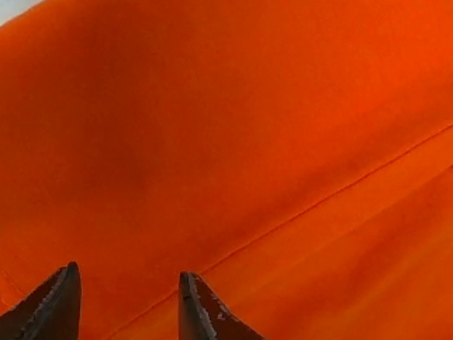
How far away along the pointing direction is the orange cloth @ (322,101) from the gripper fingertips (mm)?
64 mm
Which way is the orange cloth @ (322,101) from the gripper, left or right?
Right
